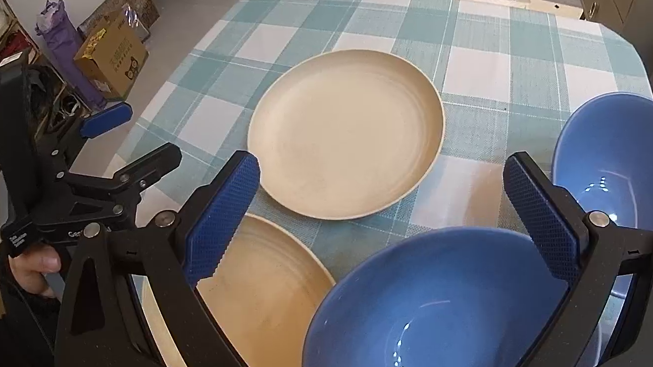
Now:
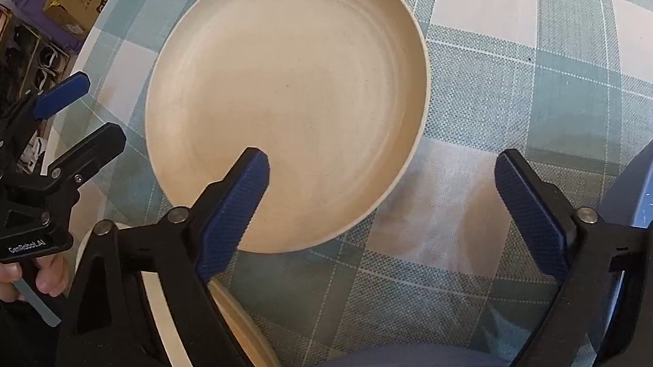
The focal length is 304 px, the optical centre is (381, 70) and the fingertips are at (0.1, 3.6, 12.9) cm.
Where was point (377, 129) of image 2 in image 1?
[413, 151]
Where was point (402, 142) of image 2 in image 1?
[428, 158]
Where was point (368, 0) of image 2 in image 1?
[404, 78]
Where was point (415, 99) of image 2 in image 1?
[435, 134]
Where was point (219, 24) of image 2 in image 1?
[300, 90]
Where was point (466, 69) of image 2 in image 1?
[465, 117]
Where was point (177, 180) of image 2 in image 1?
[274, 184]
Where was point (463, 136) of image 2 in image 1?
[465, 154]
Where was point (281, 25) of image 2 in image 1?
[345, 92]
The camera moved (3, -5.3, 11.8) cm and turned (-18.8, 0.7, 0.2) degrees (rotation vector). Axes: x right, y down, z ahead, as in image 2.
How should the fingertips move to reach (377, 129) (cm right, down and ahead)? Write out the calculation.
Match in image 1: (413, 151)
Lens distortion: small
Without the rotation = (413, 151) rotated by (18.8, -0.7, -0.2) degrees = (408, 49)
Parallax in y = 49 - 129 = -80 px
Pixels from centre = 49 - 70 = -21 px
Depth = (focal length * move down - pixels from centre * move ahead) / parallax = (304 * (-5.3) - (-21) * 11.8) / (-80) = (-1611.2 - (-247.8)) / (-80) = -1363.4 / (-80) = 17.0 cm
Right of the camera = (x - centre x) * depth / focal length = (377 - 381) * 17.0 / 304 = -0.2 cm
Down from the camera = (y - centre y) * depth / focal length = (129 - 70) * 17.0 / 304 = 3.3 cm
From the fingertips = (right, down, depth) - fingertips = (-0.2, 3.3, 17.0) - (0.1, 3.6, 12.9) = (-0.3, -0.3, 4.1) cm
Is that point where the fingertips would close? no
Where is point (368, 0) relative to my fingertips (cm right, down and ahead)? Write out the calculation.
Match in image 1: (404, 78)
Lens distortion: small
Without the rotation = (404, 78) rotated by (18.8, -0.7, -0.2) degrees = (401, -25)
Parallax in x = 401 - 368 = 33 px
Pixels from centre = 401 - 381 = 20 px
Depth = (focal length * move right - pixels from centre * move ahead) / parallax = (304 * 3 - 20 * 11.8) / 33 = (912 - 236) / 33 = 676 / 33 = 20.5 cm
Right of the camera = (x - centre x) * depth / focal length = (368 - 381) * 20.5 / 304 = -0.9 cm
Down from the camera = (y - centre y) * depth / focal length = (0 - 70) * 20.5 / 304 = -4.7 cm
From the fingertips = (right, down, depth) - fingertips = (-0.9, -4.7, 20.5) - (0.1, 3.6, 12.9) = (-1.0, -8.3, 7.6) cm
Is that point where the fingertips would close? no
